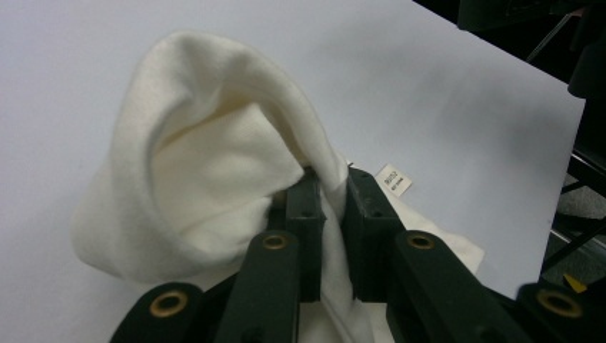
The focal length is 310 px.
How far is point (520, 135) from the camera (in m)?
0.285
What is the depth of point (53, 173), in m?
0.177
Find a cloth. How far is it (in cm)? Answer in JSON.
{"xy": [219, 136], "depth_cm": 9.7}
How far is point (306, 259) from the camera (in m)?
0.079
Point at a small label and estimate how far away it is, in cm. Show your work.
Position in the image: (390, 176)
Endpoints: (380, 170), (405, 189)
Span in pixels = √((405 − 380)² + (189 − 170)²) = 31 px
True span ≈ 2.2 cm
Depth = focal length × true span / span in pixels = 310 × 2.2 / 31 = 22.0 cm
